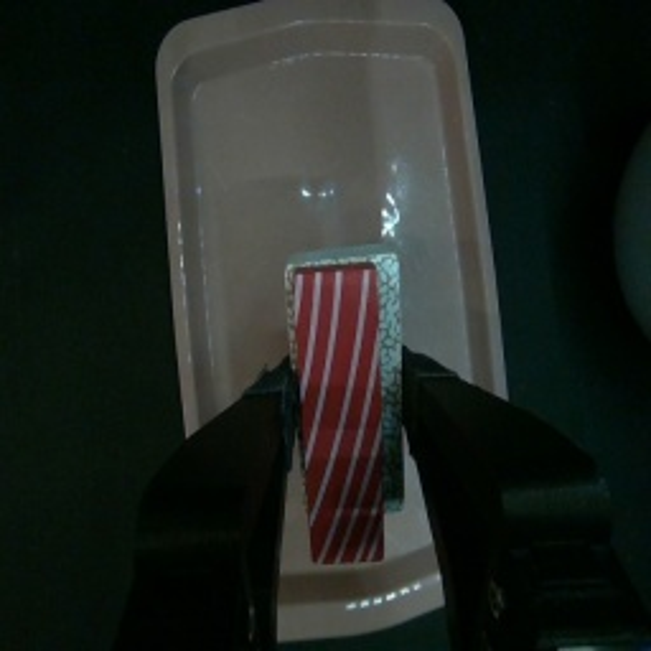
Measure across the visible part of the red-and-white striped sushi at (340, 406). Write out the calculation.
Actual size ≈ 2.9 cm
Edges: (300, 408), (399, 404)
Size in the image = √((399 − 300)² + (408 − 404)²) = 99 px
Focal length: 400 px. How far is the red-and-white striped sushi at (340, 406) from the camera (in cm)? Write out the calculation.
Distance = focal length × actual size ÷ size in the image = 400 × 2.9 ÷ 99 = 11.7 cm
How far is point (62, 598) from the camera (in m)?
0.192
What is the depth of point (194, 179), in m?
0.212
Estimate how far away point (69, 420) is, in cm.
19.8
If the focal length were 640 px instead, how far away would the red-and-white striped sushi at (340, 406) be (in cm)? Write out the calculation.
Distance = focal length × actual size ÷ size in the image = 640 × 2.9 ÷ 99 = 18.7 cm
